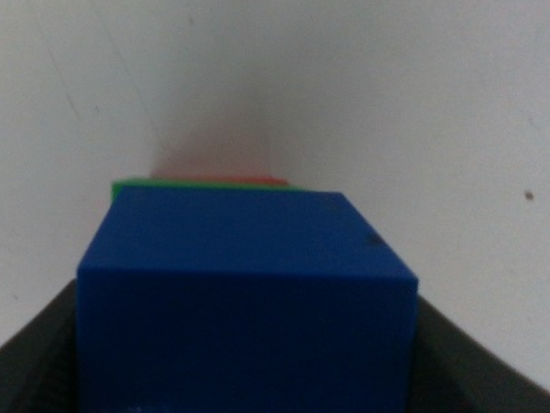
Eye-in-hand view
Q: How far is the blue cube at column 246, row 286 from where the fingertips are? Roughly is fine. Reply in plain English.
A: Distance from the claw tips to the blue cube at column 246, row 286 is estimated at 0.02 metres.
